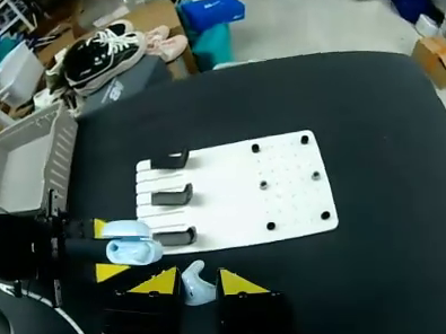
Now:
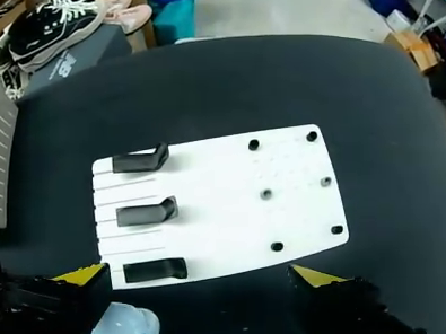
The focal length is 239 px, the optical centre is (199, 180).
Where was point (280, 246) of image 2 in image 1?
[273, 225]
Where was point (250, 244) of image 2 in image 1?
[249, 222]
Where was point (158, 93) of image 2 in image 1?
[186, 112]
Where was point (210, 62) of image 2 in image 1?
[226, 86]
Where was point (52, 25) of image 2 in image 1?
[101, 57]
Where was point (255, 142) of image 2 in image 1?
[256, 146]
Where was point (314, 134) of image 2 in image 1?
[306, 138]
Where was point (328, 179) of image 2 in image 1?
[317, 174]
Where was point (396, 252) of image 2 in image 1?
[392, 240]
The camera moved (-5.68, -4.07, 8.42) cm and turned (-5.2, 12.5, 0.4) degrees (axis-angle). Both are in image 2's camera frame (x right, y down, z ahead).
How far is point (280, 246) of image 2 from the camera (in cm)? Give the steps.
In image 1: (273, 225)
Lens distortion: too large to triangulate
Estimated depth ≈ 24.5 cm
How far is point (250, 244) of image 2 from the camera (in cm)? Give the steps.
In image 1: (249, 222)
Lens distortion: small
Without the rotation = (249, 222) rotated by (5.2, -12.5, -0.4) degrees = (196, 199)
Disparity in x = 196 − 250 = -54 px
Pixels from centre = 196 − 199 = -3 px
Depth = (focal length × move right − pixels from centre × move ahead) / disparity = (239 × (-5.68) − (-3) × 8.42) / (-54) = (-1357.52 − (-25.26)) / (-54) = -1332.26 / (-54) = 24.7 cm
